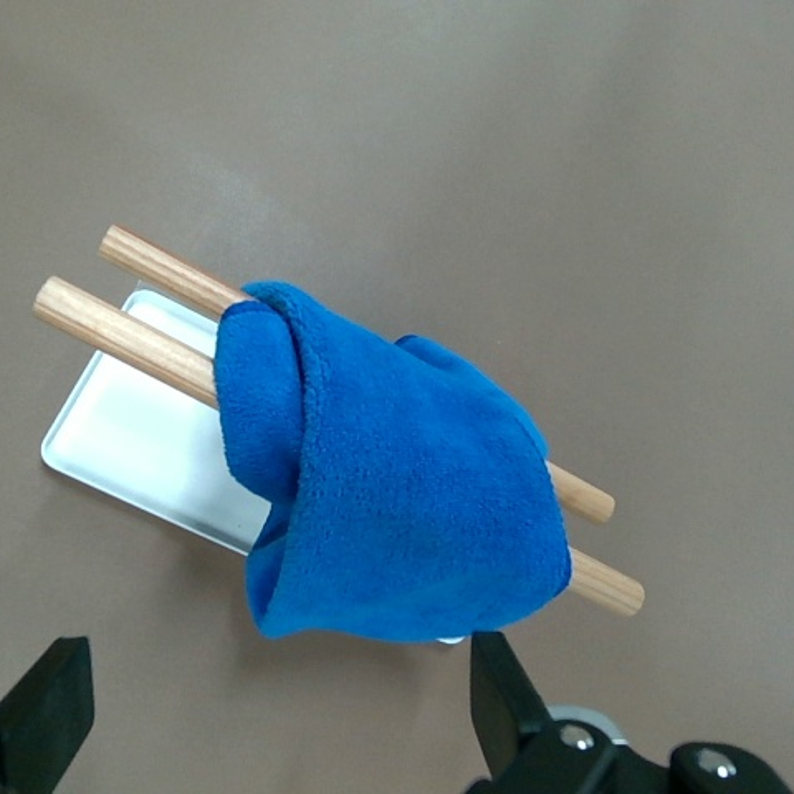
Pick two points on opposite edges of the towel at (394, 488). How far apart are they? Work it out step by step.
Actual size: about 12.2 cm
Opposite edges: (370, 332), (418, 641)
Size in the image = sqrt((418 - 370)^2 + (641 - 332)^2) = 313 px
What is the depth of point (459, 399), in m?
0.242
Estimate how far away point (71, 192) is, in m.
0.356
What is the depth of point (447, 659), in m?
0.342
